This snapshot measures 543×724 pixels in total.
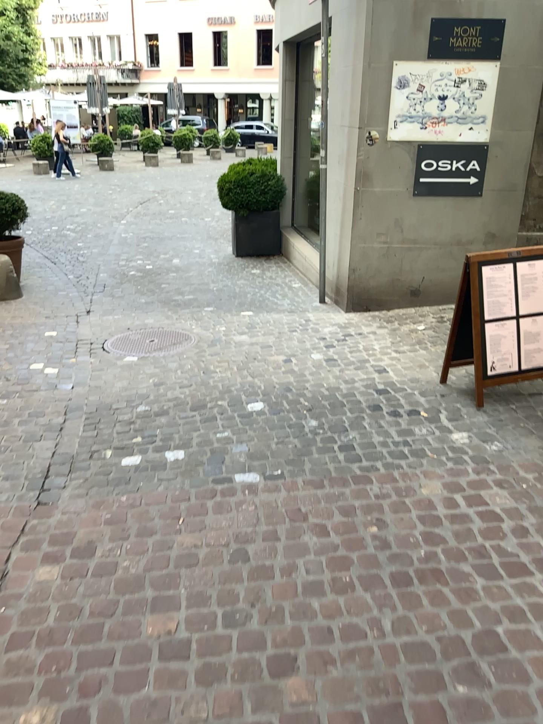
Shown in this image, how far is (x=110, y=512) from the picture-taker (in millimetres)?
2539

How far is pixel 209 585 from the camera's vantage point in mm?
2100

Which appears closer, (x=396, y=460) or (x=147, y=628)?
(x=147, y=628)

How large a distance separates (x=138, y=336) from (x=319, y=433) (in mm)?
2130

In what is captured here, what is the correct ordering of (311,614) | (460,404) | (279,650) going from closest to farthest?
(279,650), (311,614), (460,404)

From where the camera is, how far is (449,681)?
5.55 feet

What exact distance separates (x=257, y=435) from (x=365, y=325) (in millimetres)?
2010

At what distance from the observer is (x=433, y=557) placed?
219 centimetres

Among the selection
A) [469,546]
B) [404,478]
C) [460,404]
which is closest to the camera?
[469,546]

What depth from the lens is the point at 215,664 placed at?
177cm

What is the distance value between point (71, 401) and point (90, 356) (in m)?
0.80

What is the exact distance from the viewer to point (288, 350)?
171 inches

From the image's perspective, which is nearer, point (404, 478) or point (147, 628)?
point (147, 628)

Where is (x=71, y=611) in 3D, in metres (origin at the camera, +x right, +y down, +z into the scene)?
(-0.66, 0.85, 2.01)

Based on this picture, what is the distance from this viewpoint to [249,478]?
277 cm

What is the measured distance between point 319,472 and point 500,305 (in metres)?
1.48

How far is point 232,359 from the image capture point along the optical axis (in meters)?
4.24

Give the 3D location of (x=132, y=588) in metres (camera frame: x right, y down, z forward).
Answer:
(-0.48, 0.81, 2.10)

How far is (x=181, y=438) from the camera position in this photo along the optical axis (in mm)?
3156

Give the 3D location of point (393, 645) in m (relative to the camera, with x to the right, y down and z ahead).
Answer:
(0.37, 0.88, 1.82)

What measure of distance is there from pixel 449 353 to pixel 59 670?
8.78 ft

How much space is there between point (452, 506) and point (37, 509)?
175 cm

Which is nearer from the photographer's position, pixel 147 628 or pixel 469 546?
pixel 147 628
